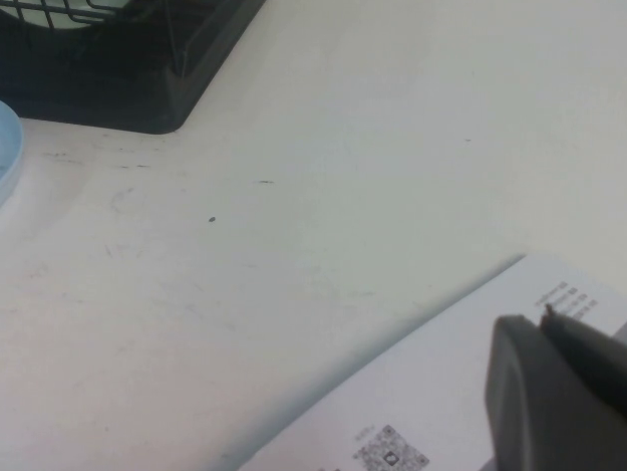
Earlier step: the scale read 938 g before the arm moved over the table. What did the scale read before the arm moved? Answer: 938 g
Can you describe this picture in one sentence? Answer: A pale, scuffed tabletop holds a white item printed with a square code at the lower right, a black rack at the upper left, part of a light blue round object at the left edge, and a dark gripper tip reaches in from the right.
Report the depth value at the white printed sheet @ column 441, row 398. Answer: ~23.9 centimetres.
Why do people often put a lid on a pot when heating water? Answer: A lid keeps heat and steam in, so the water boils faster.
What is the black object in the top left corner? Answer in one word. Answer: Rack
